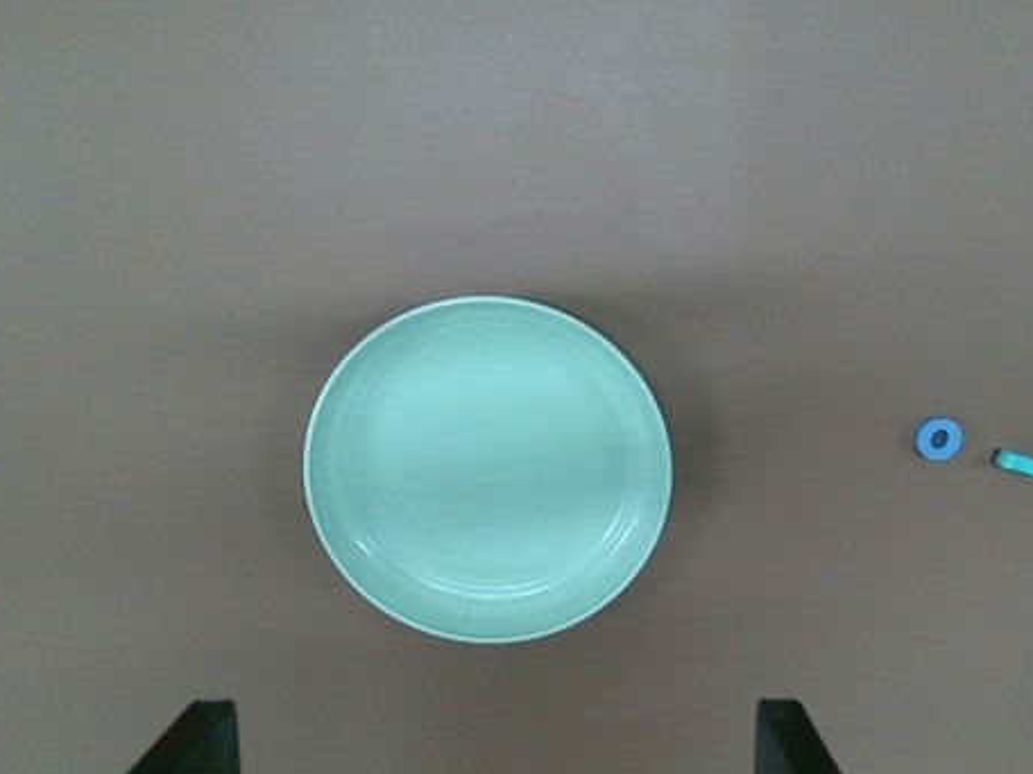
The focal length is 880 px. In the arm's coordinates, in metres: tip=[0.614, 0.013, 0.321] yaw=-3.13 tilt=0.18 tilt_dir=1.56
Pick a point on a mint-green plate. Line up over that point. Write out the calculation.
Mint-green plate: pixel (490, 467)
Going straight down, the gripper lands at: (536, 343)
Gap right in the image ≈ -0.029 m
Gap up in the image ≈ -0.071 m
Image right, in the arm's axes = (cos(yaw), sin(yaw)) = (cos(-3.13), sin(-3.13)) = (-1.000, -0.012)
Image up, in the arm's axes = (-sin(yaw), cos(yaw)) = (0.012, -1.000)
Move = gap right × image right + gap up × image up = -0.029 × (-1.000, -0.012) + (-0.071) × (0.012, -1.000) = (0.028, 0.071) m
Target = tip + move = (0.614, 0.013) + (0.028, 0.071) = (0.642, 0.084) m
Distance to move = √(0.028² + 0.071²) = 0.076 m
Lined up before moving (within 0.02 m)? 0.076 ≥ 0.02, so no
